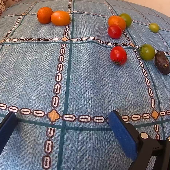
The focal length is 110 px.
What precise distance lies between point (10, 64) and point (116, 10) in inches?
13.29

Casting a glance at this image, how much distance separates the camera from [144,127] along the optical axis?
11.5 cm

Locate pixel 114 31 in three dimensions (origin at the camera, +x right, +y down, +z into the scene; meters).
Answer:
(0.059, -0.096, 0.189)

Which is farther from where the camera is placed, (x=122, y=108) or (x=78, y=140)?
(x=122, y=108)

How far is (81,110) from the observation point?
0.382 feet

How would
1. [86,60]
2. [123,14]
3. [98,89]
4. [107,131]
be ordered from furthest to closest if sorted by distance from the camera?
[123,14] → [86,60] → [98,89] → [107,131]

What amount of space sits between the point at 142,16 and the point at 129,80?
32.1 cm

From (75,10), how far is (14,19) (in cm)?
16.6

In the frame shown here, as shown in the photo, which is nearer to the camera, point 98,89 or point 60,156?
point 60,156

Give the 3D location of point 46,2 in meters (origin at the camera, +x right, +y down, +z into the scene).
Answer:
(-0.117, -0.283, 0.292)

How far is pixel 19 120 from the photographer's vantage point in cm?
9.9

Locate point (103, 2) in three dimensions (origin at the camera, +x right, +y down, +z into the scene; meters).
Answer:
(0.088, -0.302, 0.338)

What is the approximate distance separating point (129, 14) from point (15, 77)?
1.184 feet

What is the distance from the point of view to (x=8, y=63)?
0.451ft

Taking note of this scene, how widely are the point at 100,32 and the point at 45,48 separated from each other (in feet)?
0.366

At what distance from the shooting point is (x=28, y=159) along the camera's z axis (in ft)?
0.258

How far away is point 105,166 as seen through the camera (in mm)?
87

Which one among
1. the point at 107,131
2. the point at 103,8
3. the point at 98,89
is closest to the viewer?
the point at 107,131

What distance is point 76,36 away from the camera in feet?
0.618

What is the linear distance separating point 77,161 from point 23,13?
1.173 feet

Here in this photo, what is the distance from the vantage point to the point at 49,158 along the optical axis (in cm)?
8.4

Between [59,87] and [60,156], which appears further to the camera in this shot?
[59,87]

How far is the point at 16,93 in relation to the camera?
115 millimetres
